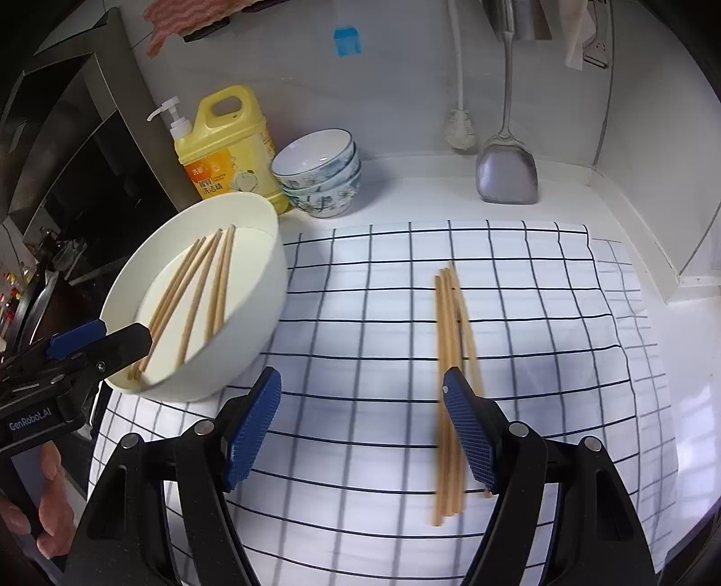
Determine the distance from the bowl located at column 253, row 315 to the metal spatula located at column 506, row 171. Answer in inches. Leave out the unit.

14

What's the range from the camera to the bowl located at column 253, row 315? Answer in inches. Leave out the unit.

9

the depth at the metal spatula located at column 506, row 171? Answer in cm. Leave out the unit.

29

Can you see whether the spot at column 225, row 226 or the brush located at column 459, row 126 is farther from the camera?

spot at column 225, row 226

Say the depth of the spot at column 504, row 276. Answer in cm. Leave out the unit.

27

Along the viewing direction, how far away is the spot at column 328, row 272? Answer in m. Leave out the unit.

0.32

